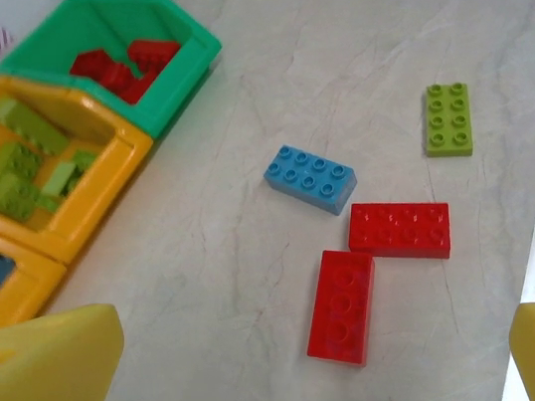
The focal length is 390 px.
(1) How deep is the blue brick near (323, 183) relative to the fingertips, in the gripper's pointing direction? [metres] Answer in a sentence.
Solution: The axial distance from the jaws to the blue brick near (323, 183) is 0.18 m.
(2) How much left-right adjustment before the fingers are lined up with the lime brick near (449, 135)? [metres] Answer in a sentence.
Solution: Lining my fingers up with the lime brick near (449, 135) takes a sideways move of 0.10 m to the right.
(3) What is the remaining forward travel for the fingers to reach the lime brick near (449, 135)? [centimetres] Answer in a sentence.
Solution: The axial distance from the jaws to the lime brick near (449, 135) is 20 cm.
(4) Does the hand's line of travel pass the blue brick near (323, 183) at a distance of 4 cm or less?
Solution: nope
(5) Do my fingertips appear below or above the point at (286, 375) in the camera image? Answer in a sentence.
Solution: The fingertips appear above the point at (286, 375) in the camera image.
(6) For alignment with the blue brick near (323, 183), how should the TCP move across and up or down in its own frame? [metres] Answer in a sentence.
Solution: The in-plane displacement from the gripper axis to the blue brick near (323, 183) amounts to 0.01 m to the right and 0.05 m down.
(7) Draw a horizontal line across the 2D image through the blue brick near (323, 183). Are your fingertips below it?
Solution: Yep.
